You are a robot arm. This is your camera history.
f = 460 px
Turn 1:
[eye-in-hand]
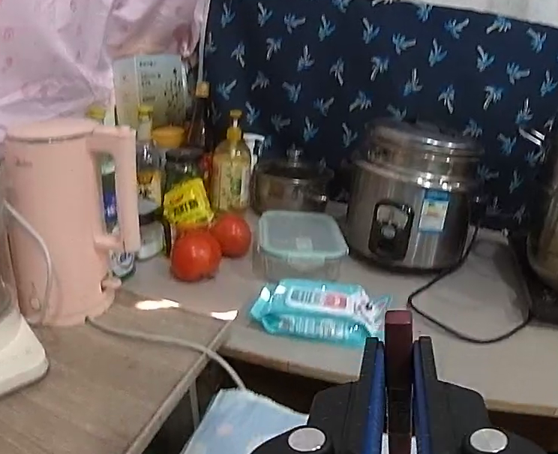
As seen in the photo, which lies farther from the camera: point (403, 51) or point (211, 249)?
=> point (403, 51)
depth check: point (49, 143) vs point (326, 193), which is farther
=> point (326, 193)
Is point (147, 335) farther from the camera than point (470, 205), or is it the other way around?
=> point (470, 205)
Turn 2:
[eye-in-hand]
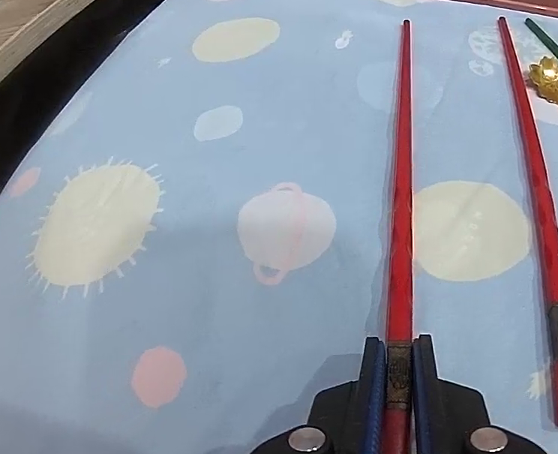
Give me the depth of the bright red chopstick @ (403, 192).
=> about 6.5 in
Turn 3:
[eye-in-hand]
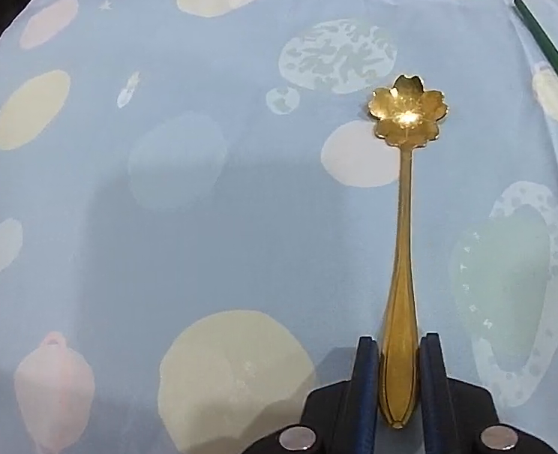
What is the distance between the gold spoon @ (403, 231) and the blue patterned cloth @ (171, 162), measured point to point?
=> about 3.6 in
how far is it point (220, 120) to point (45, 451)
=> about 5.4 in
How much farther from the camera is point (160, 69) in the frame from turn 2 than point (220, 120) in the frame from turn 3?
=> 2.8 in
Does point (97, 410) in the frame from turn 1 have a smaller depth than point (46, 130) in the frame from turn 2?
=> no
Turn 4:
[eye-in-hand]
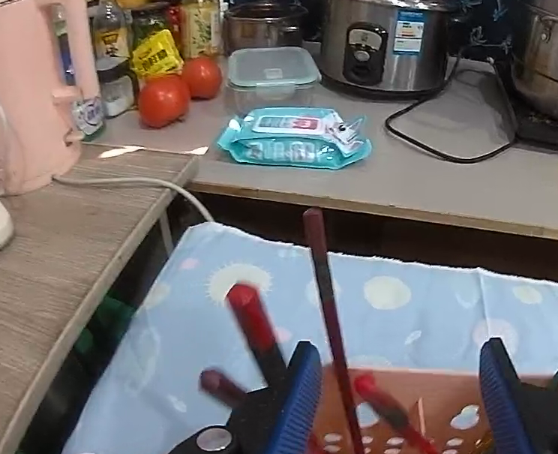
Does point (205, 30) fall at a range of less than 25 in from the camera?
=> no
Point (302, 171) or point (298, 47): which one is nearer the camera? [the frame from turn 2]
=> point (302, 171)
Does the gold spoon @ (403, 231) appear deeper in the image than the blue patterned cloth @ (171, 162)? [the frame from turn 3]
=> no
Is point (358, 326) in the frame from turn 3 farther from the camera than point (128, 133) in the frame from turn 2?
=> no
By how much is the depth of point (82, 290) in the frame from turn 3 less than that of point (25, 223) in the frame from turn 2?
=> 1.6 in
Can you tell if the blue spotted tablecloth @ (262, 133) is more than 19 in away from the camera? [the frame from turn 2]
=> no
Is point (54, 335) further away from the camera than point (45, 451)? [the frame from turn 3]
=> yes
